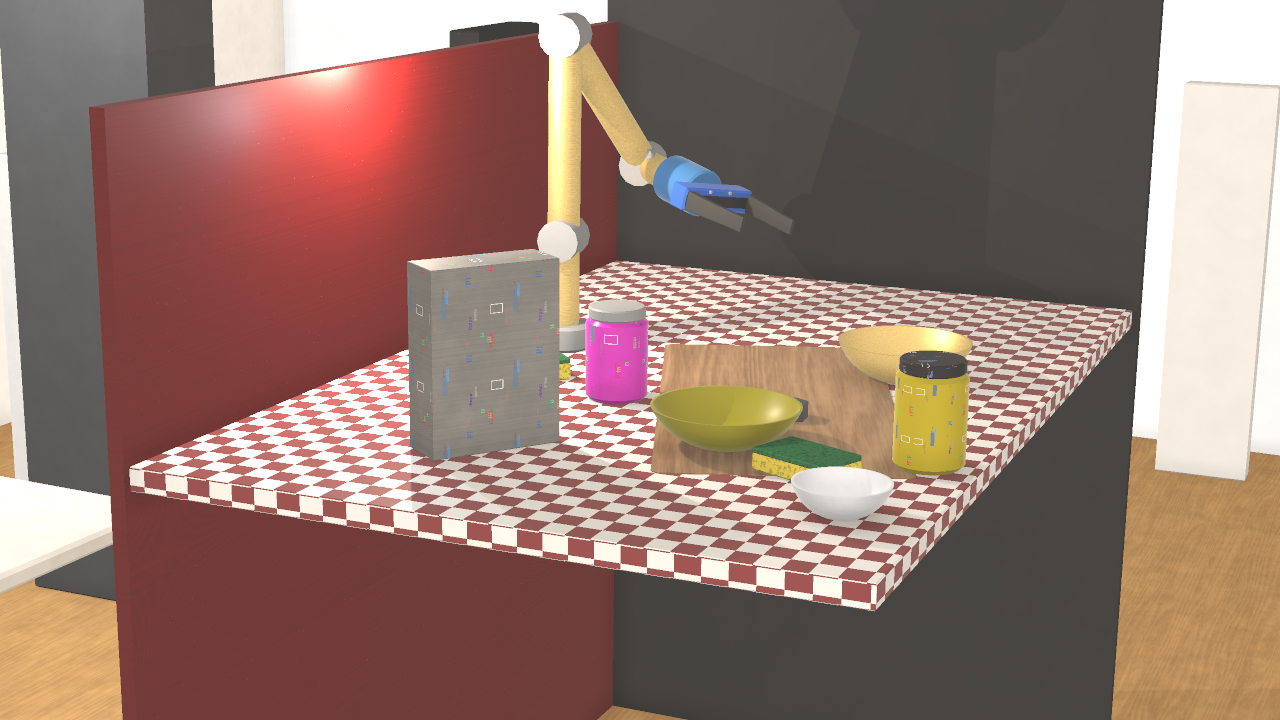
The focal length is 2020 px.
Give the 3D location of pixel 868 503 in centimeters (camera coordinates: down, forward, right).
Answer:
(14.6, 204.9, 23.2)

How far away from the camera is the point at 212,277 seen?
7.658 feet

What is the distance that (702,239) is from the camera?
10.901 feet

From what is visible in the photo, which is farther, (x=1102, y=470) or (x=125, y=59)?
(x=125, y=59)

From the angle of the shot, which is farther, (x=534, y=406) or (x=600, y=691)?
(x=600, y=691)

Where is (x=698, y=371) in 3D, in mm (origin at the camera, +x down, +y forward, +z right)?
(15, 2665, 77)

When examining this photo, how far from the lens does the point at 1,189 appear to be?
172.58 inches

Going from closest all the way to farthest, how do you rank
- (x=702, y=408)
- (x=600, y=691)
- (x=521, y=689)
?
(x=702, y=408), (x=521, y=689), (x=600, y=691)

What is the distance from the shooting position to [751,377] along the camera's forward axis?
2.637m

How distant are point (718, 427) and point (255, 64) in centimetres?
415.3

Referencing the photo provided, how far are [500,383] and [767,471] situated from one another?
1.048 feet

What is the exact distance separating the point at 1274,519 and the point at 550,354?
2836mm

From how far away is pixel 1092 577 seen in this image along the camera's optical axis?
3.181m

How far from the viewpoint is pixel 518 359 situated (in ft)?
7.516

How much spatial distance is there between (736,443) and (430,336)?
1.192 feet

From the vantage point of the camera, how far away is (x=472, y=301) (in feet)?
7.365

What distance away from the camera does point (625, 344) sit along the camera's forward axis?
2.482 meters

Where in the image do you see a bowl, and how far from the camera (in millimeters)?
(842,491), 2132 millimeters
